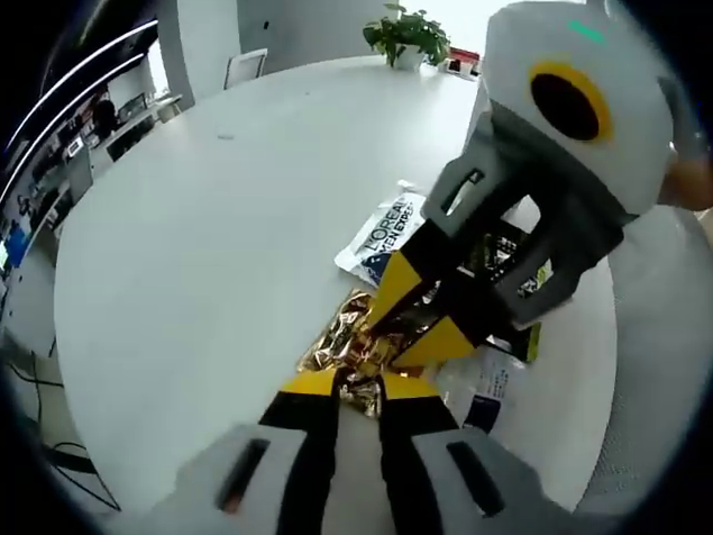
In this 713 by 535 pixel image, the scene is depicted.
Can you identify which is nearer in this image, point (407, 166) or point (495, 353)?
point (495, 353)

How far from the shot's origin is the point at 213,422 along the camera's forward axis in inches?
4.00

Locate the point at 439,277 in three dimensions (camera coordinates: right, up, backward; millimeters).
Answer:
(40, -5, -110)

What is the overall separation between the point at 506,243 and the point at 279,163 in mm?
250

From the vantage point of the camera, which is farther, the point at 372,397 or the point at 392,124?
the point at 392,124

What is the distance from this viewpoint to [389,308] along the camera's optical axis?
121mm

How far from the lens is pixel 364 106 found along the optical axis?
0.36m

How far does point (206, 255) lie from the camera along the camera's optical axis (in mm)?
172

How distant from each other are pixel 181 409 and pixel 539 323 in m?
0.26

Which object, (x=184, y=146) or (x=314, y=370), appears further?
(x=184, y=146)

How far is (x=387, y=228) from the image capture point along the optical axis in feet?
0.59

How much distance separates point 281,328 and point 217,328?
4.8 centimetres

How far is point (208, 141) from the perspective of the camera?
1.044 feet

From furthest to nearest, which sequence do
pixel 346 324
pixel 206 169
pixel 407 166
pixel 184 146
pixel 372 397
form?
1. pixel 184 146
2. pixel 206 169
3. pixel 407 166
4. pixel 346 324
5. pixel 372 397

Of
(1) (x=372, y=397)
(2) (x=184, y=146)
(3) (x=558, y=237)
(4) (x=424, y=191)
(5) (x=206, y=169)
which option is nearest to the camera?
(3) (x=558, y=237)

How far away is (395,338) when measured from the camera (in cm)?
13.3

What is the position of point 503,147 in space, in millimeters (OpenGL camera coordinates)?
(64, 52, -79)

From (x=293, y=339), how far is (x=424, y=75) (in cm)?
97.0

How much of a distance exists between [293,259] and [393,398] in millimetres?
121

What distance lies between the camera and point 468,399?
111 mm

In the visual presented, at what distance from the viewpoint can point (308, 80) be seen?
0.56 metres

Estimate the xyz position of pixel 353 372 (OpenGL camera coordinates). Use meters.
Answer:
(-0.002, -0.058, -0.123)

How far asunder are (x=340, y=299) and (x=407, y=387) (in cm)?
7.5
